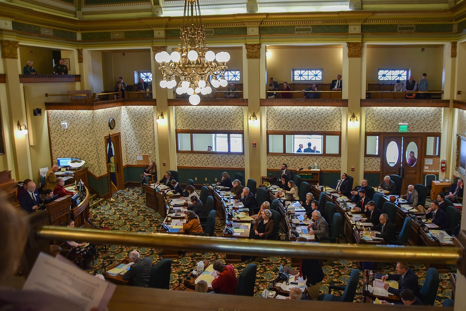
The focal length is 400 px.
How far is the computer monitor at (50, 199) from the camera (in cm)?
982.8
